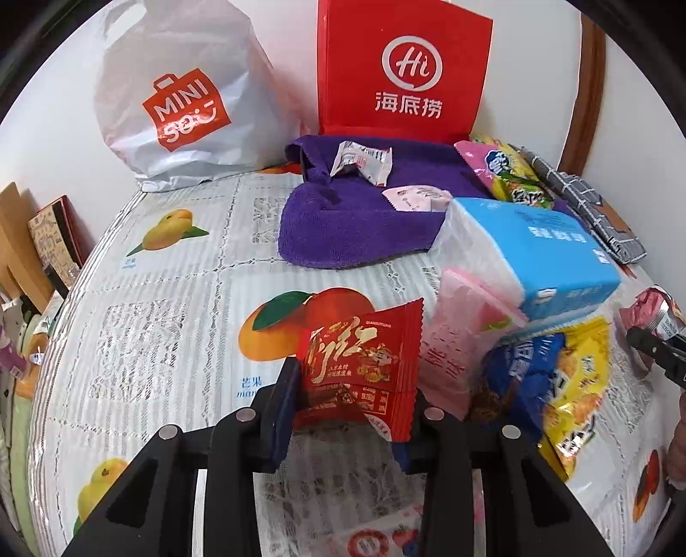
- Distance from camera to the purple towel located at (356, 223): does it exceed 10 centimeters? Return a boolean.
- true
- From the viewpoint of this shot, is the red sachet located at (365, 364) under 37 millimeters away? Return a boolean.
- false
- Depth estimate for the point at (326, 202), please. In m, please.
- approximately 0.192 meters
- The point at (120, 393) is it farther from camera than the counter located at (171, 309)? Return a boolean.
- false
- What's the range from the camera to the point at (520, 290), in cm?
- approximately 10.4 centimeters
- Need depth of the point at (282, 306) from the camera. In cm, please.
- approximately 15.8 centimeters
